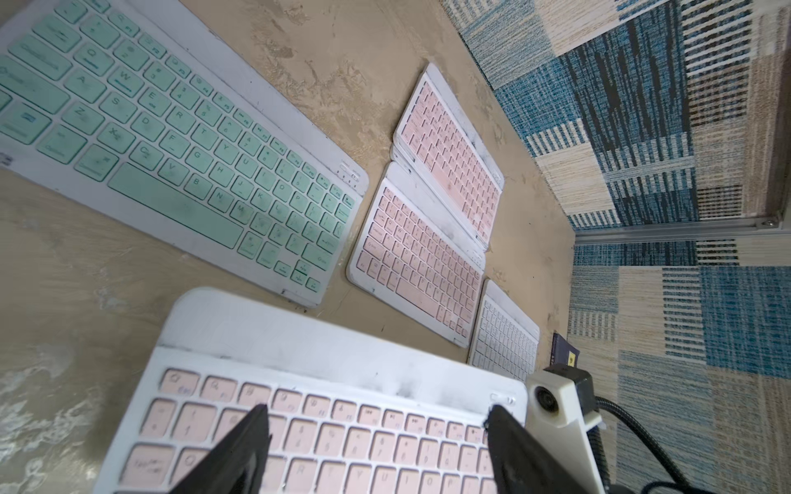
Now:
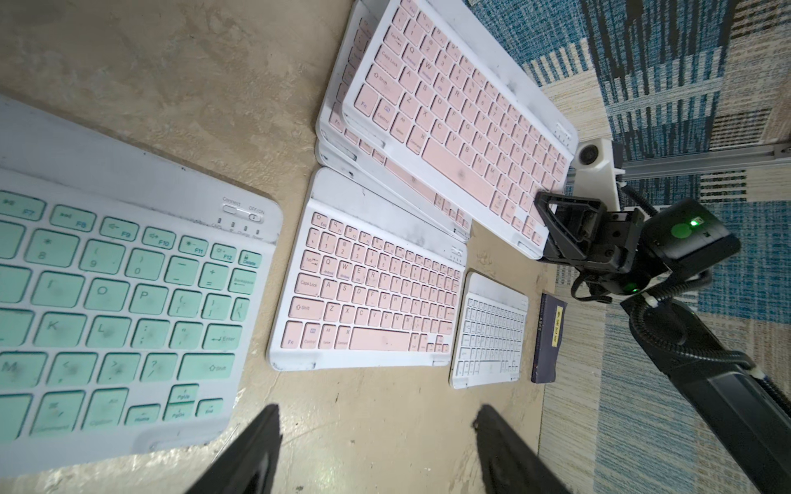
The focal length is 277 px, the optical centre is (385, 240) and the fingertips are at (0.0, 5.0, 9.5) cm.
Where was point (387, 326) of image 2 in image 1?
[422, 289]
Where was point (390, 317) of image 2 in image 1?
[425, 283]
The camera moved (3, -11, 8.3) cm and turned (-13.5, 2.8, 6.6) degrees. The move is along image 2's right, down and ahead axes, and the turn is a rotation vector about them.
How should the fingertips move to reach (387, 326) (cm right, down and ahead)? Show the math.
In image 1: (422, 289)
Lens distortion: small
With the camera's turn undone = (422, 289) rotated by (13.5, -2.8, -6.6) degrees = (409, 220)
Disparity in y = 220 - 326 = -106 px
Pixels from centre = 220 - 240 = -20 px
Depth = (focal length * move down - pixels from centre * move ahead) / disparity = (277 * (-11) - (-20) * 8.3) / (-106) = (-3047 - (-166)) / (-106) = -2881 / (-106) = 27.2 cm
Right of the camera ~ 0.2 cm
Down from the camera ~ 7.9 cm
From the fingertips = (right, down, depth) - fingertips = (0.2, 7.9, 27.2) - (0.0, 5.0, 9.5) = (0.2, 2.9, 17.7) cm
If I closed now, would that point be between the fingertips? no
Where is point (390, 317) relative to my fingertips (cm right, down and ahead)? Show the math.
In image 1: (425, 283)
Lens distortion: small
With the camera's turn undone = (425, 283) rotated by (13.5, -2.8, -6.6) degrees = (412, 213)
Disparity in y = 213 - 317 = -104 px
Pixels from centre = 213 - 240 = -27 px
Depth = (focal length * move down - pixels from centre * move ahead) / disparity = (277 * (-11) - (-27) * 8.3) / (-104) = (-3047 - (-224.1)) / (-104) = -2822.9 / (-104) = 27.1 cm
Right of the camera ~ 0.5 cm
Down from the camera ~ 7.1 cm
From the fingertips = (right, down, depth) - fingertips = (0.5, 7.1, 27.1) - (0.0, 5.0, 9.5) = (0.5, 2.1, 17.6) cm
If I closed now, would that point be between the fingertips? no
